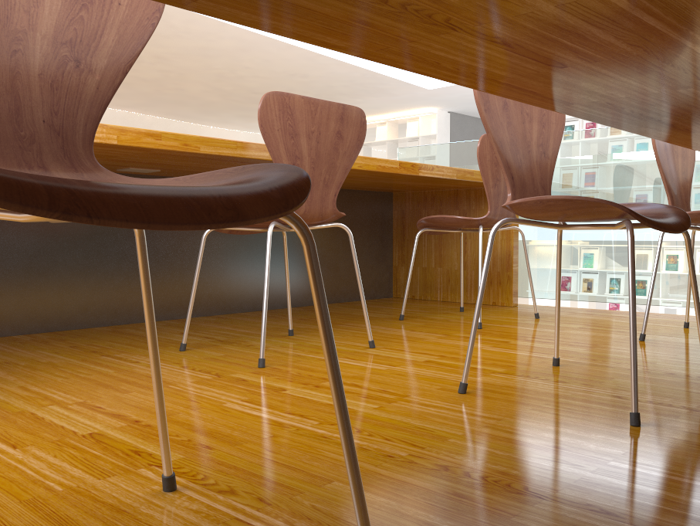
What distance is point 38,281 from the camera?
7.63 feet

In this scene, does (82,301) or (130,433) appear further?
(82,301)

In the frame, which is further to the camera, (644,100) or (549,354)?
(549,354)

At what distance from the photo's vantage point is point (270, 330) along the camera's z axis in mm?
2369

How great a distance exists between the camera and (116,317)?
2526 mm

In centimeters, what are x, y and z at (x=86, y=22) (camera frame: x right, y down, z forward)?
(-29, -27, 77)

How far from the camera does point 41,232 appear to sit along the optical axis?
91.6 inches

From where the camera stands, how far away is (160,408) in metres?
0.86

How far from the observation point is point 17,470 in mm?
970

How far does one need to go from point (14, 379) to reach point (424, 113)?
9.76 m

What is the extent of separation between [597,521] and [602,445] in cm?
31

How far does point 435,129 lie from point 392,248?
26.1 ft

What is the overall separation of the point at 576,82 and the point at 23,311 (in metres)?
1.96

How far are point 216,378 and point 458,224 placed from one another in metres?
1.25

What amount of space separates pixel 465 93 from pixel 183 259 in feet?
25.2

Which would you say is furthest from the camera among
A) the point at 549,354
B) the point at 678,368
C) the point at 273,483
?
the point at 549,354

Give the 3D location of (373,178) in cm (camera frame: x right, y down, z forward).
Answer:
(9, -34, 275)

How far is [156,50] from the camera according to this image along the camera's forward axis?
27.5 feet

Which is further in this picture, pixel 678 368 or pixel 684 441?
pixel 678 368

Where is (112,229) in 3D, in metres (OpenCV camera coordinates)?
(-0.86, -0.12, 2.50)

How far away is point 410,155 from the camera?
362 cm

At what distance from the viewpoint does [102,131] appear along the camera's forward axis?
1712 millimetres

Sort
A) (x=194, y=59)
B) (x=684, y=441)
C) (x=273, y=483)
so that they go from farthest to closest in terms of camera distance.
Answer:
(x=194, y=59), (x=684, y=441), (x=273, y=483)
